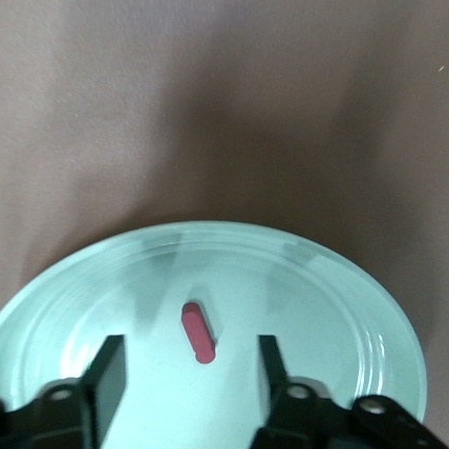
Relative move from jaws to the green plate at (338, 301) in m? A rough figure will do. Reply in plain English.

From the current fingertip position, the green plate at (338, 301) is reached by moving 0.06 m to the right, 0.02 m up and 0.01 m forward.

